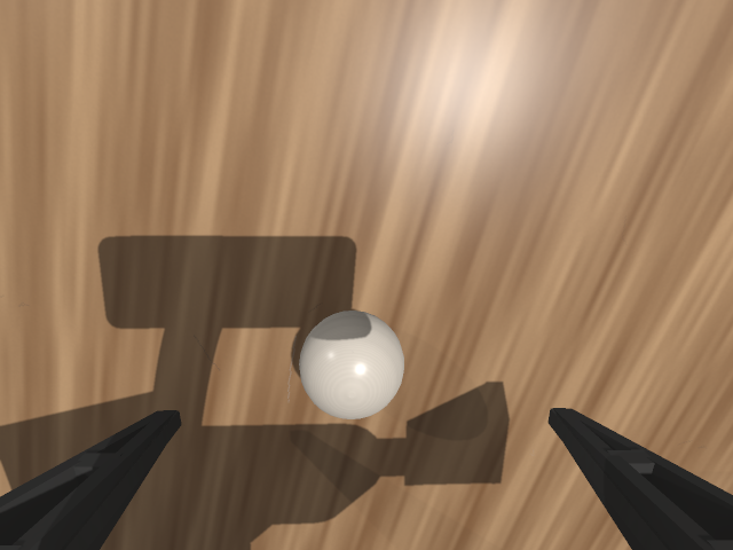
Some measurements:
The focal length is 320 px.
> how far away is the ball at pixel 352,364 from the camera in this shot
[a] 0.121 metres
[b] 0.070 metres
b
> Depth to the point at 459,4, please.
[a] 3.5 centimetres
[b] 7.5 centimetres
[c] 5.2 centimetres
b
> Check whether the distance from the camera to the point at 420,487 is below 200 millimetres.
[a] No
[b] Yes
b
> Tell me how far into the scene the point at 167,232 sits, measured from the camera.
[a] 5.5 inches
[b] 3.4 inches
b
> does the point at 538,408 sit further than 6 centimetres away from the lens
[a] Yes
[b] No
a
